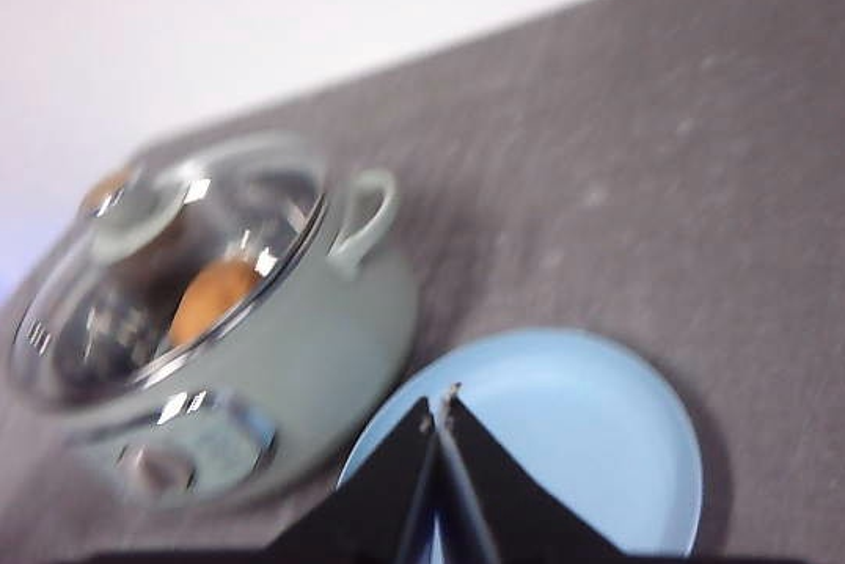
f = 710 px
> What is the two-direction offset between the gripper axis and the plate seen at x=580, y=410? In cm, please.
right by 7.9 centimeters; down by 13.6 centimeters
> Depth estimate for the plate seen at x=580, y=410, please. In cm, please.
roughly 39.0 centimeters
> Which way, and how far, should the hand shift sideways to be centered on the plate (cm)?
right by 7.9 centimeters
